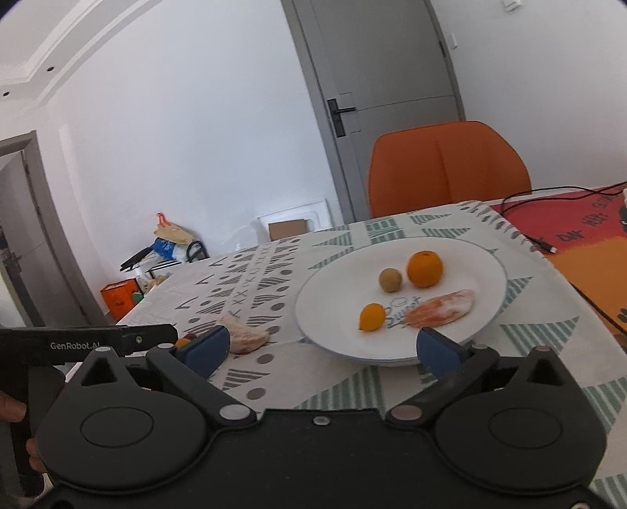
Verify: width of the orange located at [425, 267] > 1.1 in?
yep
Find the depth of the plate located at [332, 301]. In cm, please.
30.9 cm
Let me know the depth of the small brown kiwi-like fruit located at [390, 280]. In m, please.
0.312 m
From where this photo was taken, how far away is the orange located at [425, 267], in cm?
29.4 cm
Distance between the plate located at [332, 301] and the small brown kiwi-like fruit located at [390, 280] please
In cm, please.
6.8 cm
